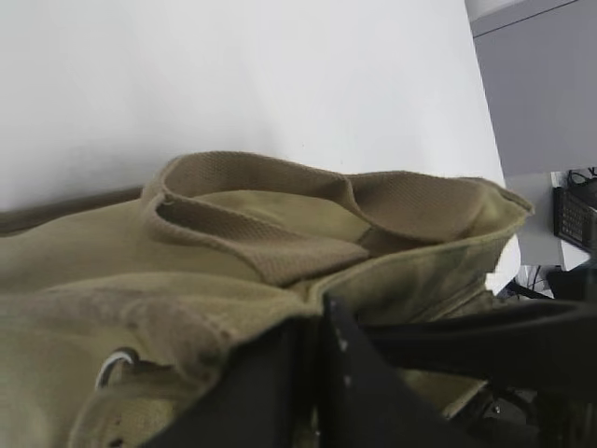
### How far away from the viewer does pixel 68,139 sit? A rough figure will do. Reply in plain English.
Around 0.23 m.

### Which object, pixel 291,139 or pixel 397,385, has more distance to the camera? Reply in plain English.
It's pixel 291,139.

### How far does the camera sit from pixel 531,140? A rough figure will do. Reply in plain English.
That's 1.07 m.

### Give the depth of pixel 474,110 relative to the camera. A rough figure will do. Reply in plain English.
It's roughly 0.57 m from the lens.

### Does the camera see pixel 204,46 at a greater distance than pixel 545,229? Reply YES or NO.
NO

### Checking: how far is pixel 291,139 from pixel 474,110? A rough figure will do. Reply in plain English.
The distance is about 0.33 m.

